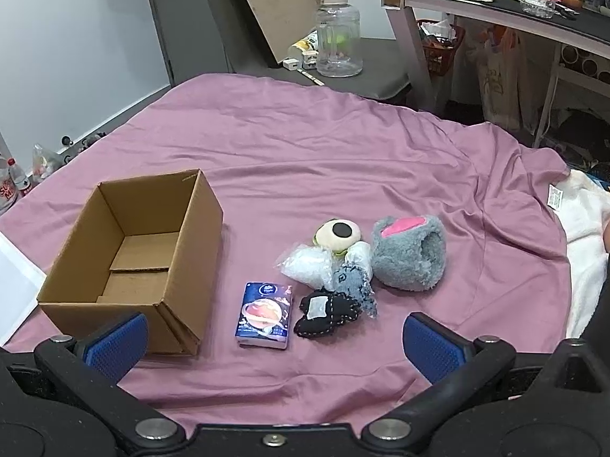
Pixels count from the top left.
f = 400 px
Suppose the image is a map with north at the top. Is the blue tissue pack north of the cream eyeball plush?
no
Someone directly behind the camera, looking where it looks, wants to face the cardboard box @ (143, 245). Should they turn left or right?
left
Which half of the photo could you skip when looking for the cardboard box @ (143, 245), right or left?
right
